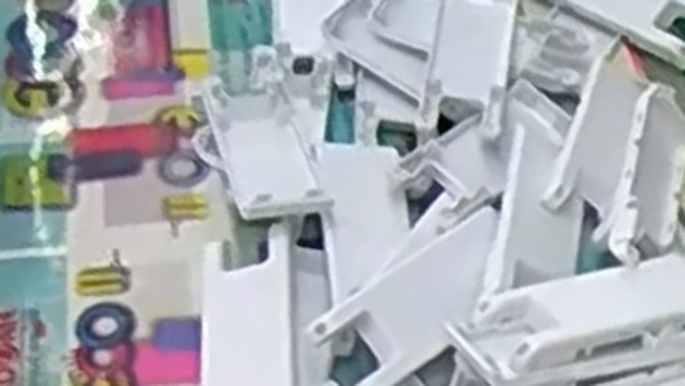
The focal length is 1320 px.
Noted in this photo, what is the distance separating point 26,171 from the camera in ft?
1.953

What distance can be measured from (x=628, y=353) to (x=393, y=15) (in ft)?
0.752

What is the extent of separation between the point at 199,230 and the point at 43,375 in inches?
3.70

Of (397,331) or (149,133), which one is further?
(149,133)

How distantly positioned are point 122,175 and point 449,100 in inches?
6.01

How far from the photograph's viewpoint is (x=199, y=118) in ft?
2.061

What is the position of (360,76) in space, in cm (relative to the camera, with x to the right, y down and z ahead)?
(0.9, -5.7, 64.5)

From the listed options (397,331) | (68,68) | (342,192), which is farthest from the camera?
(68,68)

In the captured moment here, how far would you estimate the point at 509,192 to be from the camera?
562mm

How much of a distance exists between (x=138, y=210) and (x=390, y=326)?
134 mm

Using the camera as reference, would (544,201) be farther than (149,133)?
No

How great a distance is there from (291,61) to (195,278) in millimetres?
140

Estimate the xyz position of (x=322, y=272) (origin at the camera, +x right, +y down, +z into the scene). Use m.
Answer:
(-0.008, 0.034, 0.559)

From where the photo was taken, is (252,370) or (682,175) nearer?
(252,370)

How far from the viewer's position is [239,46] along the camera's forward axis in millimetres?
660

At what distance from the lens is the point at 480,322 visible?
0.512 meters

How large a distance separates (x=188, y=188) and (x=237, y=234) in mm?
39

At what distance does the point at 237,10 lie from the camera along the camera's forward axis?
2.246 feet

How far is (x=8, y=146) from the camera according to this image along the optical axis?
0.611m

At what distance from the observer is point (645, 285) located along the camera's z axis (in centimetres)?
53.3

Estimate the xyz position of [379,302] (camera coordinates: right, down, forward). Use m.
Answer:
(0.015, 0.043, 0.526)

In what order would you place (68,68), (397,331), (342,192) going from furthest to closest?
(68,68) > (342,192) > (397,331)

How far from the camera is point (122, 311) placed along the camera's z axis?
0.551 metres
